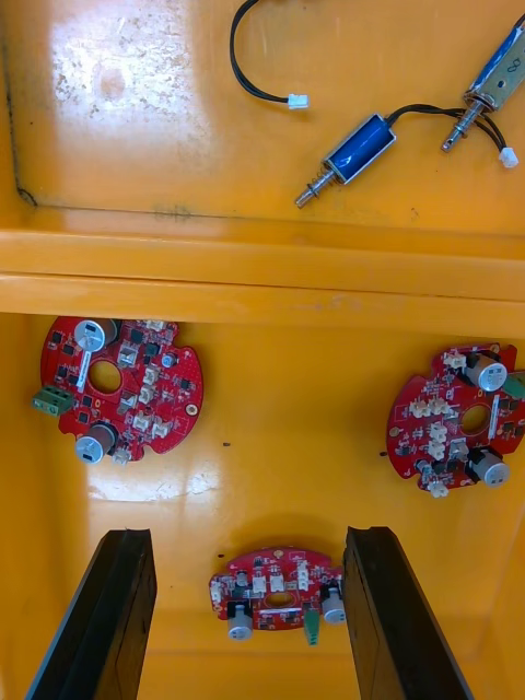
Prompt: How far is the point at <117, 374> from me, looking through this camera?
Response: approximately 0.229 m

Prompt: What's the length of the vector from the point at <193, 465> to the point at <178, 576>?
Response: approximately 0.090 m

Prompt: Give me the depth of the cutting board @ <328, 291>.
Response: This photo doesn't show any cutting board.

Prompt: round red circuit board visible?
Response: yes

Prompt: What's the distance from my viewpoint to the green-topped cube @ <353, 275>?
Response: No green-topped cube in view, so I can't say.

